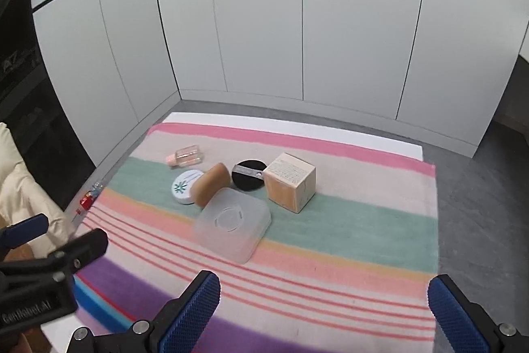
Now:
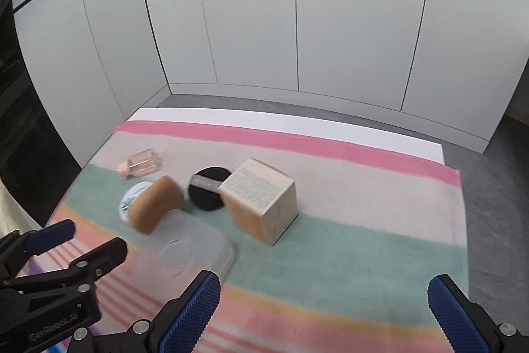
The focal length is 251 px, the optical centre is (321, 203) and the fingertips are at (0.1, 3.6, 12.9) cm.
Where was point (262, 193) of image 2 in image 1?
[294, 174]
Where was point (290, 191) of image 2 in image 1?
[312, 174]
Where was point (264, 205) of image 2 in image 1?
[296, 182]
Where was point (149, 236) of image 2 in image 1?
[204, 208]
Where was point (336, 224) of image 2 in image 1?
[342, 200]
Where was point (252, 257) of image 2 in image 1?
[283, 221]
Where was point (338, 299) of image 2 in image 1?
[344, 248]
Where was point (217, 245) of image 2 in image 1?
[261, 211]
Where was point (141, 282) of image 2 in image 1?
[198, 240]
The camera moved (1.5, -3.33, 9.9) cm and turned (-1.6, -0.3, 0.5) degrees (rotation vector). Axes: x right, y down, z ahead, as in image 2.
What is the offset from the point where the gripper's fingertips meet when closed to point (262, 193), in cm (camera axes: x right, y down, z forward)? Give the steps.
Match in image 1: (294, 174)
Lens distortion: small
With the camera's turn undone = (294, 174) rotated by (1.6, 0.3, -0.5) degrees = (295, 167)
Disparity in x = 295 − 262 = 33 px
Pixels from centre = 295 − 321 = -26 px
Depth = (focal length × move right − pixels from centre × move ahead) / disparity = (251 × 1.5 − (-26) × 9.9) / 33 = (376.5 − (-257.4)) / 33 = 633.9 / 33 = 19.2 cm
Right of the camera ≈ -4.7 cm
Down from the camera ≈ -0.8 cm
From the fingertips = (right, down, depth) − fingertips = (-4.7, -0.8, 19.2) − (0.1, 3.6, 12.9) = (-4.8, -4.4, 6.3) cm
If I closed now, would that point be between the fingertips? no
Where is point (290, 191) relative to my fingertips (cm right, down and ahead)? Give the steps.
Match in image 1: (312, 174)
Lens distortion: small
With the camera's turn undone = (312, 174) rotated by (1.6, 0.3, -0.5) degrees = (313, 167)
Disparity in y = 167 − 191 = -24 px
Pixels from centre = 167 − 203 = -36 px
Depth = (focal length × move down − pixels from centre × move ahead) / disparity = (251 × (-3.33) − (-36) × 9.9) / (-24) = (-835.83 − (-356.4)) / (-24) = -479.43 / (-24) = 20.0 cm
Right of the camera = (x − centre x) × depth / focal length = (290 − 321) × 20.0 / 251 = -2.5 cm
Down from the camera = (y − centre y) × depth / focal length = (191 − 203) × 20.0 / 251 = -1.0 cm
From the fingertips = (right, down, depth) − fingertips = (-2.5, -1.0, 20.0) − (0.1, 3.6, 12.9) = (-2.6, -4.6, 7.1) cm
If I closed now, would that point be between the fingertips? no
